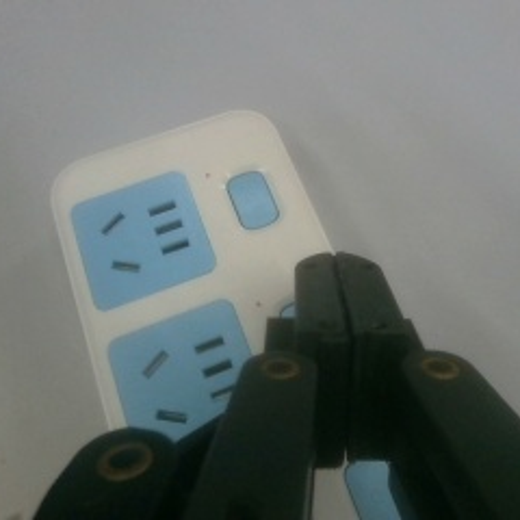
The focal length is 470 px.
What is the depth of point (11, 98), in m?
0.18
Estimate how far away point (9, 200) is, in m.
0.17
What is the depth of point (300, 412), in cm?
6.1
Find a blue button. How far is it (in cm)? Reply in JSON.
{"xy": [250, 189], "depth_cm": 13.9}
